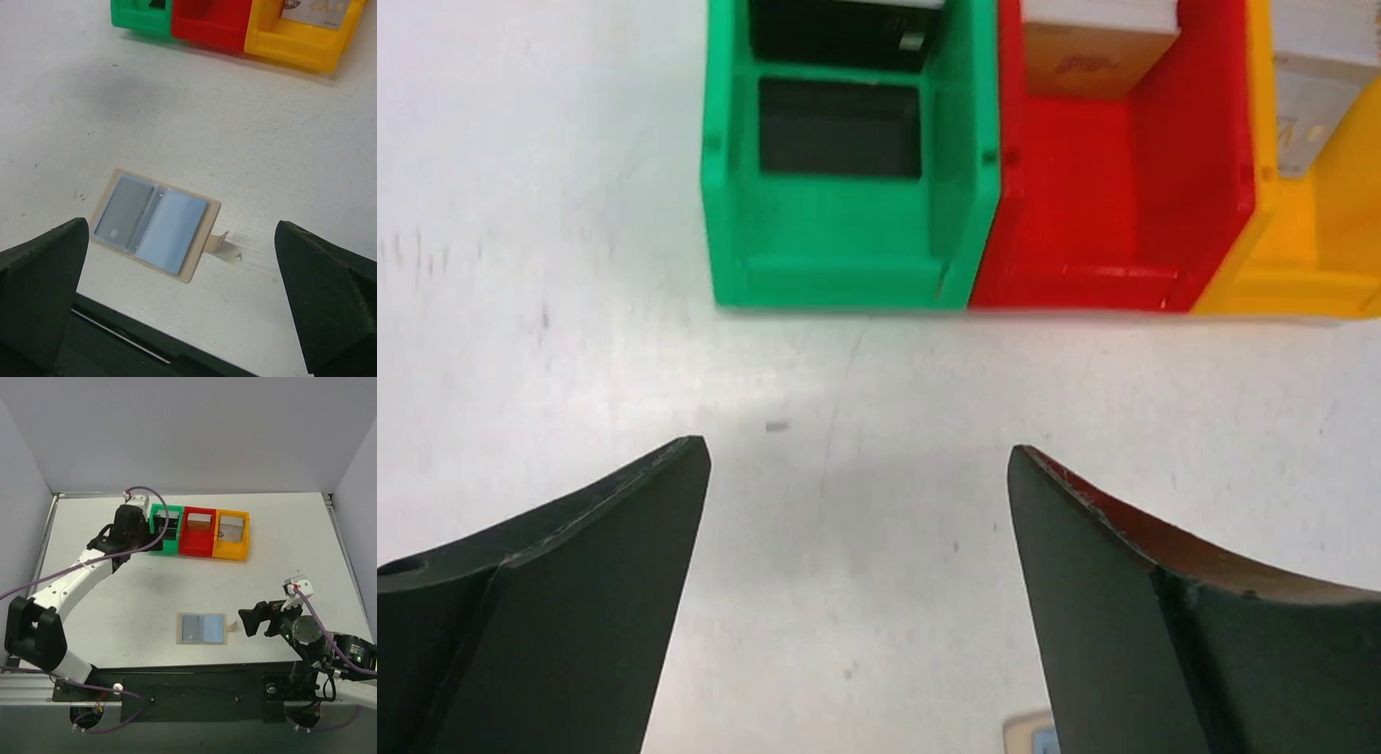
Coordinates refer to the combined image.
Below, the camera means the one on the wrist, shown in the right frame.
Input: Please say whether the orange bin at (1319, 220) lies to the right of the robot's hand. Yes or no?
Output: Yes
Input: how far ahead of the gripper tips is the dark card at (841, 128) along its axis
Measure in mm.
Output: 227 mm.
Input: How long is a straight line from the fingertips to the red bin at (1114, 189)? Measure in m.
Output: Distance is 0.27 m.
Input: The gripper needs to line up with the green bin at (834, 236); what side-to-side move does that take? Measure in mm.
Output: Looks like 19 mm to the left.
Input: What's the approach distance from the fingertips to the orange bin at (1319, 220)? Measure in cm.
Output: Estimated 23 cm.
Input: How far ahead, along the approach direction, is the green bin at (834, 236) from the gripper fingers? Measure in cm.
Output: 18 cm more.
